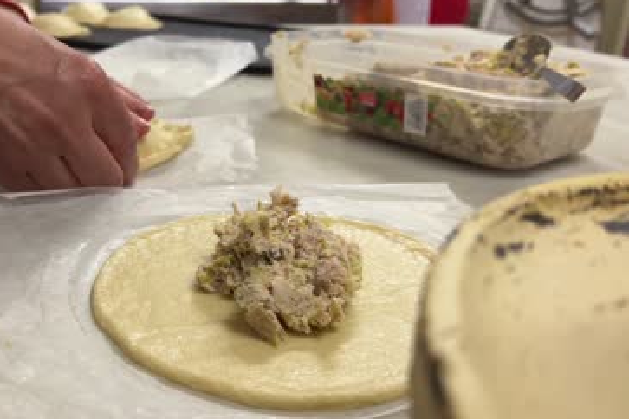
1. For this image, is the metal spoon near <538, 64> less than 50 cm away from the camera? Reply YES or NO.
NO
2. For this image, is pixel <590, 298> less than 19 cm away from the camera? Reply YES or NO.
NO
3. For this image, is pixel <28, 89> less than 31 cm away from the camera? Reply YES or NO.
NO
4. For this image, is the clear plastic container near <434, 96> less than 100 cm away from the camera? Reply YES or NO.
YES
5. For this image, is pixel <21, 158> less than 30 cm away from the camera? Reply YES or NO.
NO
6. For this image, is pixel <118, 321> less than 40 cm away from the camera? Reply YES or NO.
NO
